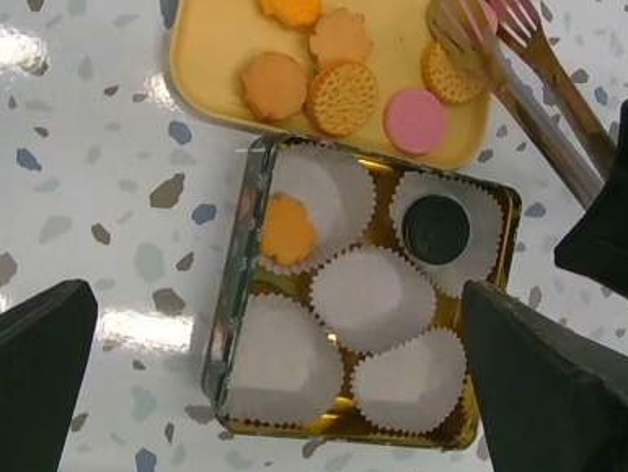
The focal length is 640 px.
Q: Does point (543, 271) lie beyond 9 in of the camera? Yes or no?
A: yes
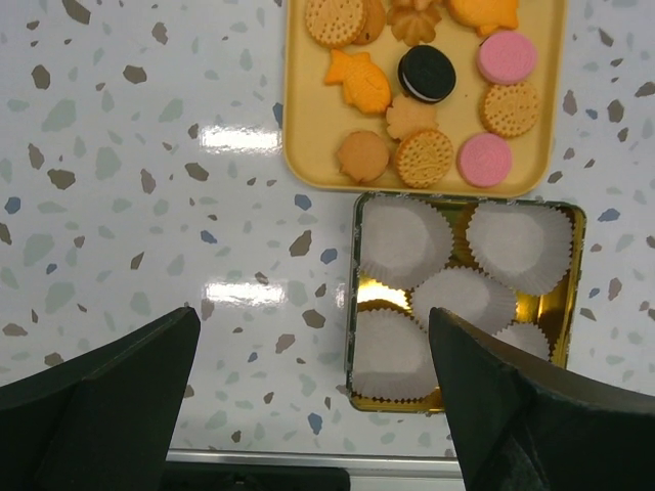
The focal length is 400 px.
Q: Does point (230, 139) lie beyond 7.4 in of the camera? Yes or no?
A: yes
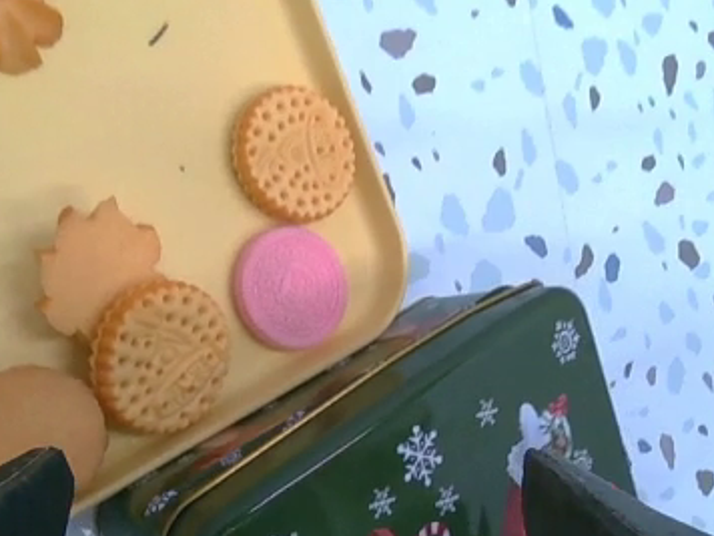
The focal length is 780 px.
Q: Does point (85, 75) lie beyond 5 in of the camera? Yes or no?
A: yes
